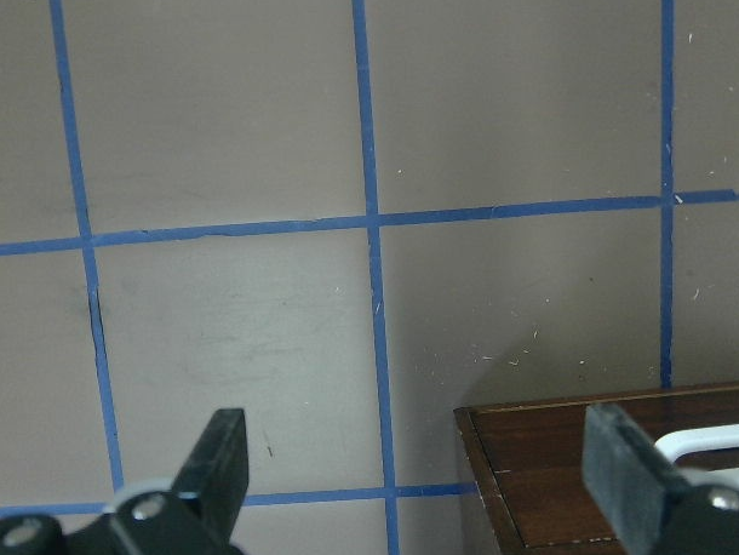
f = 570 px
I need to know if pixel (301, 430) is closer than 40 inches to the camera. yes
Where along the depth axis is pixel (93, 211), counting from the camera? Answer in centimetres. Estimated at 46.9 centimetres.
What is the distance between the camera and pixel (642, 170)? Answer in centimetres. The camera is 45.3 centimetres from pixel (642, 170).
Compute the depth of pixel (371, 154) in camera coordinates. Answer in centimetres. The depth is 45.7 centimetres.
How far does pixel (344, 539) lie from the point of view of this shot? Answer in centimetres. Looks like 50.2 centimetres.
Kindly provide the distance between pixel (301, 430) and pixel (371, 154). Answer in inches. About 9.5 inches apart.
